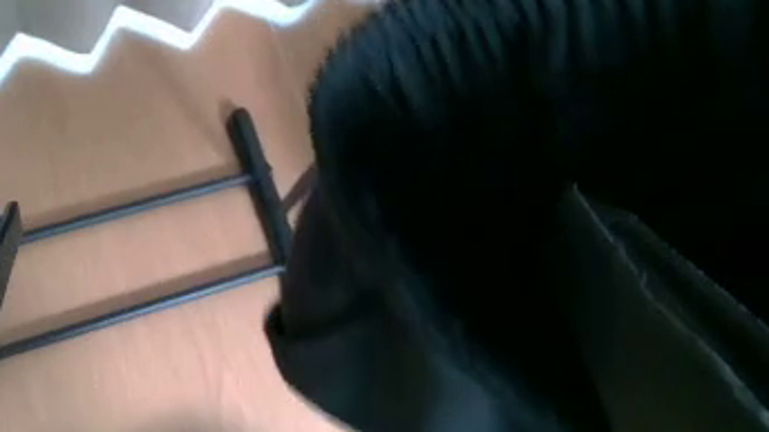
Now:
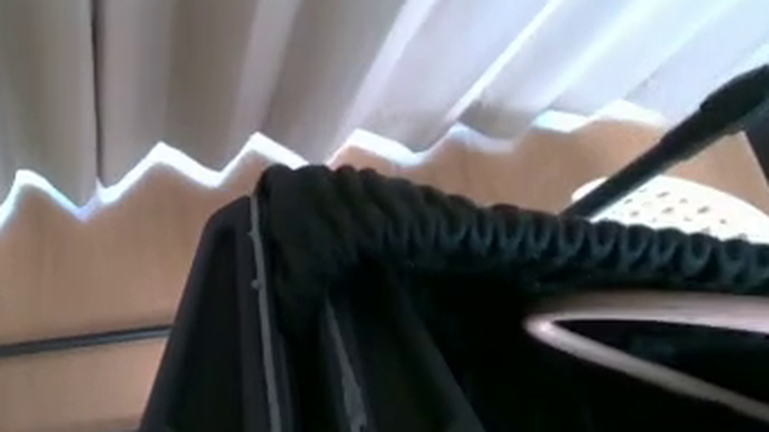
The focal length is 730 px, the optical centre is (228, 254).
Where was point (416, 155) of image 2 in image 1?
[294, 10]
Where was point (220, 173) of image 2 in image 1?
[90, 56]
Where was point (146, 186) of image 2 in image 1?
[13, 82]
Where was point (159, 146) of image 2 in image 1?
[18, 38]
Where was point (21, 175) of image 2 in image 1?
out of view
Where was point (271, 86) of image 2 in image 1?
out of view
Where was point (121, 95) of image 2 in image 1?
out of view
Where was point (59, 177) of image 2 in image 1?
out of view
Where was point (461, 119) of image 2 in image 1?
out of view
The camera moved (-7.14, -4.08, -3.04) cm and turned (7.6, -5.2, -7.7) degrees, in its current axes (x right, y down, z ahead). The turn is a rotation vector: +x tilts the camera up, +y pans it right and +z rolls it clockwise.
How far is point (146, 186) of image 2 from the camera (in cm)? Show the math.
Same point in image 1: (13, 82)
Lens distortion: small
Corrected for the turn = (13, 82) rotated by (-7.6, 5.2, 7.7) degrees = (105, 162)
Parallax in x = 105 − 146 = -41 px
Pixels from centre = 105 − 228 = -123 px
Depth = (focal length × move right − pixels from centre × move ahead) ÷ parallax = (730 × (-7.14) − (-123) × (-3.04)) ÷ (-41) = (-5212.2 − 373.92) ÷ (-41) = -5586.12 ÷ (-41) = 136.2 cm
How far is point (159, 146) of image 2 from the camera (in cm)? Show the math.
Same point in image 1: (18, 38)
Lens distortion: small
Corrected for the turn = (18, 38) rotated by (-7.6, 5.2, 7.7) degrees = (116, 123)
Parallax in x = 116 − 159 = -43 px
Pixels from centre = 116 − 228 = -112 px
Depth = (focal length × move right − pixels from centre × move ahead) ÷ parallax = (730 × (-7.14) − (-112) × (-3.04)) ÷ (-43) = (-5212.2 − 340.48) ÷ (-43) = -5552.68 ÷ (-43) = 129.1 cm
